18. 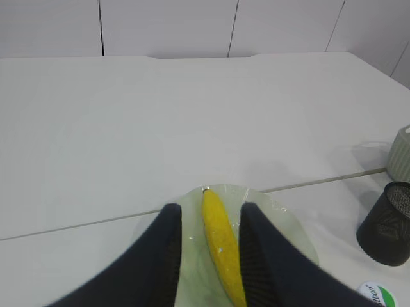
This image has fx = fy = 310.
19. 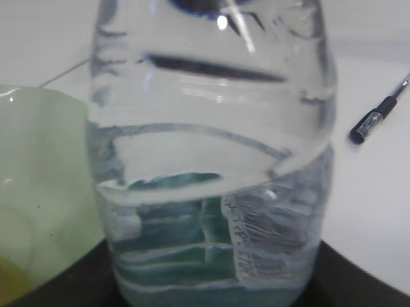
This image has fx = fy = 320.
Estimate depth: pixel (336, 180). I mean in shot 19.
~8.6in.
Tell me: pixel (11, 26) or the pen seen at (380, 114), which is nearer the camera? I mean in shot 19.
The pen seen at (380, 114).
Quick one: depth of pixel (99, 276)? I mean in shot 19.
~2.9in.
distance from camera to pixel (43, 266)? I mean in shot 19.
~7.0in.
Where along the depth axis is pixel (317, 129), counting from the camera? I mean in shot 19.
~10.5in.
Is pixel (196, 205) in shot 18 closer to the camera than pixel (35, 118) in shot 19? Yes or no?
No.
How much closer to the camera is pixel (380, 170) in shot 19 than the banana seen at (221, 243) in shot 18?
8.5in.
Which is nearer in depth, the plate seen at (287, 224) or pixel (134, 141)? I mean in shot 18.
The plate seen at (287, 224).
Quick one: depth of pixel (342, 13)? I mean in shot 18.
~43.6in.
